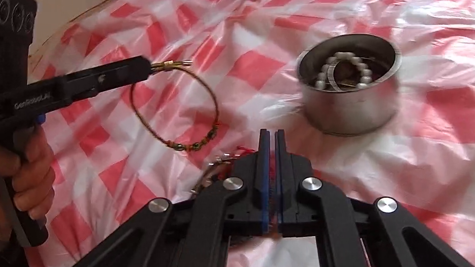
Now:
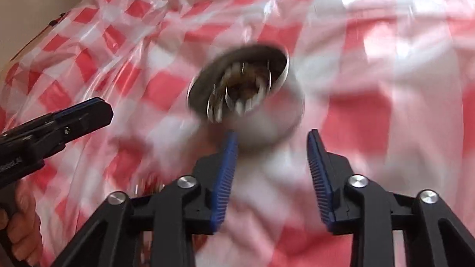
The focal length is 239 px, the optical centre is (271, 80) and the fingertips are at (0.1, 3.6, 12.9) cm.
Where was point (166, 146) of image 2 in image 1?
[259, 122]
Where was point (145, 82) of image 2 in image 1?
[233, 59]
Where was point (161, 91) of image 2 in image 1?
[252, 70]
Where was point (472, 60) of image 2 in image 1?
out of view
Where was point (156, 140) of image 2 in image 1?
[247, 115]
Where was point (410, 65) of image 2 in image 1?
out of view
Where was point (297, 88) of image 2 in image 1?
[397, 82]
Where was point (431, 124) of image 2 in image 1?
out of view
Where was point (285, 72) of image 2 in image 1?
[397, 62]
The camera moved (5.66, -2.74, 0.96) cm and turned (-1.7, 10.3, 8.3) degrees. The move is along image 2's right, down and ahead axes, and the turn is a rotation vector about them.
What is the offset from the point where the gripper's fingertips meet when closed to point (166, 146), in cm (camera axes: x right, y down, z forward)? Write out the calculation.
In image 1: (259, 122)
Lens distortion: too large to triangulate
Estimated depth: about 20.9 cm
Right of the camera: about -10.2 cm
Down from the camera: about 6.4 cm
From the fingertips = (right, down, depth) - fingertips = (-10.2, 6.4, 20.9) - (0.1, 3.6, 12.9) = (-10.3, 2.8, 8.0) cm
Is that point where the fingertips would close? no
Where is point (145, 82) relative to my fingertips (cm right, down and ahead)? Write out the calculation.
In image 1: (233, 59)
Lens distortion: too large to triangulate
Estimated depth: about 28.4 cm
Right of the camera: about -16.6 cm
Down from the camera: about 0.2 cm
From the fingertips = (right, down, depth) - fingertips = (-16.6, 0.2, 28.4) - (0.1, 3.6, 12.9) = (-16.7, -3.4, 15.5) cm
Is that point where the fingertips would close? no
